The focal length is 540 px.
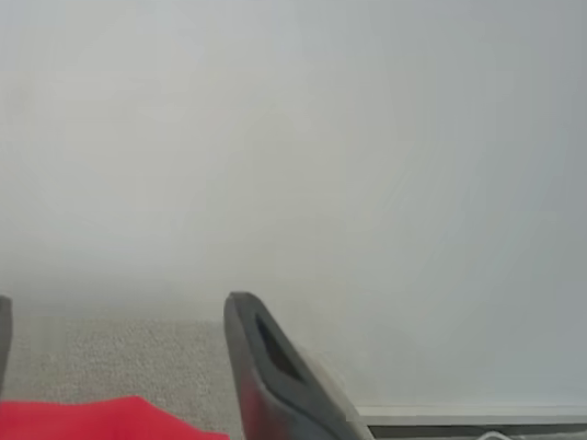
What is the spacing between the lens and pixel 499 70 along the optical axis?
0.48 m

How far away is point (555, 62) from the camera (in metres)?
0.50

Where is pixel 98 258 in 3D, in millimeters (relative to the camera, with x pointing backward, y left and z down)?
(-442, 167, 33)

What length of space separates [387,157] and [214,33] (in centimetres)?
19.7

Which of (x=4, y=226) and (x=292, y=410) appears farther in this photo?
(x=4, y=226)

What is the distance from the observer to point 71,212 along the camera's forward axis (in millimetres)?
400

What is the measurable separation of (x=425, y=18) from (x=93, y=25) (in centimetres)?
23.7

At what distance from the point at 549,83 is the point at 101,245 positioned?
1.286ft

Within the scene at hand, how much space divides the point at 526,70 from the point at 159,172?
0.30 meters

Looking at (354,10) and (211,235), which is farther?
(211,235)

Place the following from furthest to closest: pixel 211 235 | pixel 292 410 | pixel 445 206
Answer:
pixel 445 206, pixel 211 235, pixel 292 410

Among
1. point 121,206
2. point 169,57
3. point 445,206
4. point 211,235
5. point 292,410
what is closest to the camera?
point 292,410

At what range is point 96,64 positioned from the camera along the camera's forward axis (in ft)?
1.10

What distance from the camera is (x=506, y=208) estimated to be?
1.977ft

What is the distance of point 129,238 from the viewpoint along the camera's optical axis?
0.44 m

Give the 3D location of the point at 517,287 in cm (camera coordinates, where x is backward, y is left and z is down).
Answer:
(-68.0, -24.0, 7.7)

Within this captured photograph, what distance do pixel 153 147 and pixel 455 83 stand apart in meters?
0.24

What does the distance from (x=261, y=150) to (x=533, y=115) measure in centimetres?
24.2

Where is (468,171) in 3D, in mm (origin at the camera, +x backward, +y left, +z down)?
(-544, -149, -42)

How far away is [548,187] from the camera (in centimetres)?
60.7

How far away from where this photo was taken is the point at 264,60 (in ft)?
1.29

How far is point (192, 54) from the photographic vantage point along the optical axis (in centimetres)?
36.4

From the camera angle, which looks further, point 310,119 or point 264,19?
point 310,119
